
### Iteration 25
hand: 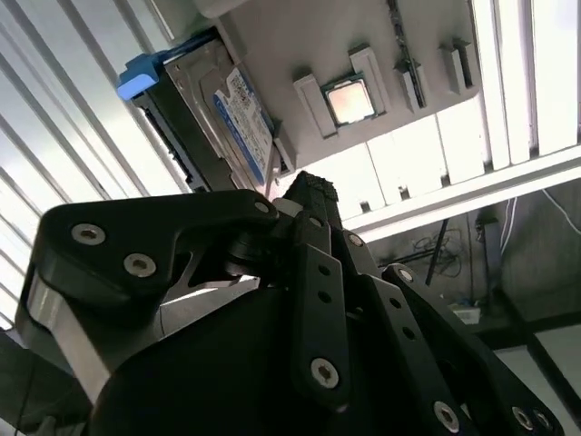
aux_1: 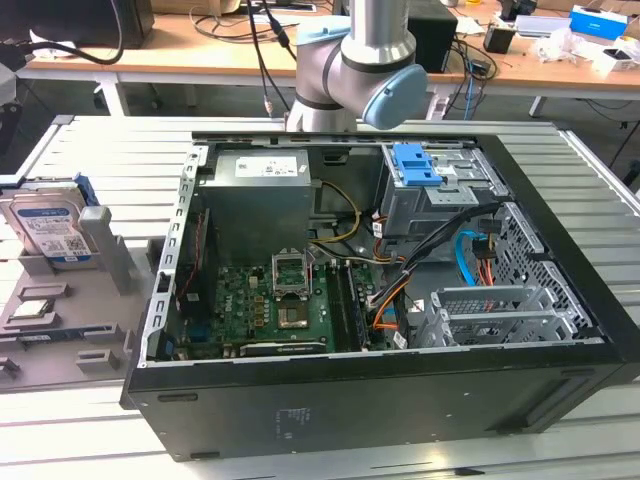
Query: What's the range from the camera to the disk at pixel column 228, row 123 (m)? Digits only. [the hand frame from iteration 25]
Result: 0.197
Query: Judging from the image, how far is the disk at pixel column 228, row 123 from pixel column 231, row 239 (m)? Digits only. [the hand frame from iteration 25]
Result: 0.109

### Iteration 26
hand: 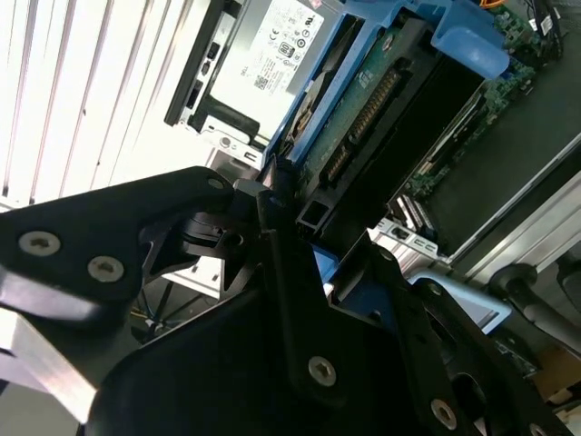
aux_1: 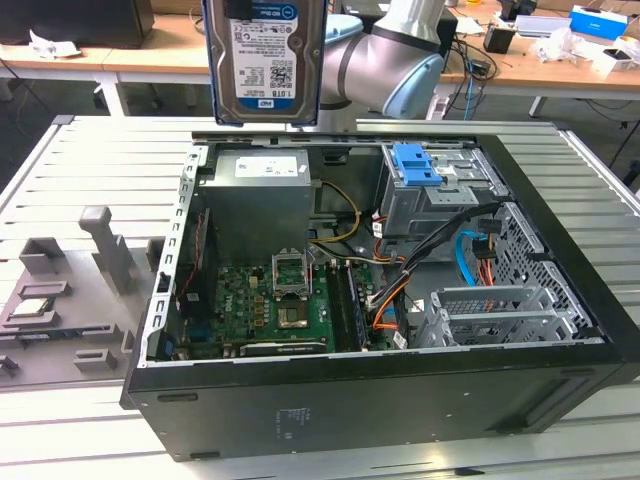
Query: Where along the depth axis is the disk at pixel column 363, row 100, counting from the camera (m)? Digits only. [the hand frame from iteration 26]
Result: 0.110
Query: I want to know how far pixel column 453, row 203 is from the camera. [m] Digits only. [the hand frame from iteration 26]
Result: 0.465
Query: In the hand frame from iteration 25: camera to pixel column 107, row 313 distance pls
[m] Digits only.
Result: 0.069
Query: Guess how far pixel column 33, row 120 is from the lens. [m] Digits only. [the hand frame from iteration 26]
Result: 0.499
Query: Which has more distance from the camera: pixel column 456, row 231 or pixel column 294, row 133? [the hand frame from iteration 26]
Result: pixel column 456, row 231
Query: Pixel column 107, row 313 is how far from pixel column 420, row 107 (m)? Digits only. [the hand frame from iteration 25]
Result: 0.271
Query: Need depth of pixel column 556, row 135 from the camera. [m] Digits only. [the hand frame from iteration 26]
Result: 0.353
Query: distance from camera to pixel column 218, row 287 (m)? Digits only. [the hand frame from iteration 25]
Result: 0.108
